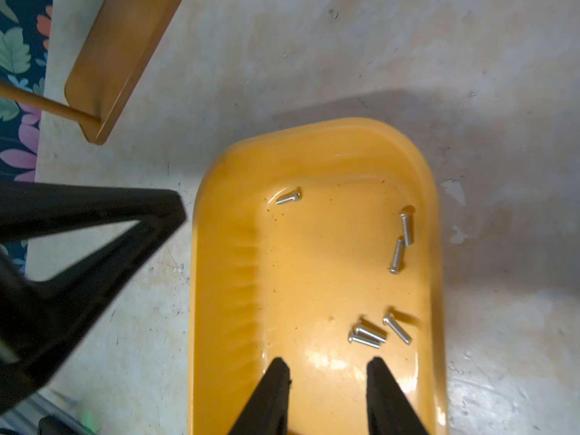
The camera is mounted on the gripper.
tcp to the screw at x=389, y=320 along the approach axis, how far The screw at x=389, y=320 lies ahead of the gripper tips, along the gripper axis, by 7.5 centimetres.
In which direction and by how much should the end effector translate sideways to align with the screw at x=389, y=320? To line the gripper up with the screw at x=389, y=320, it needs to move 5.3 centimetres to the right.
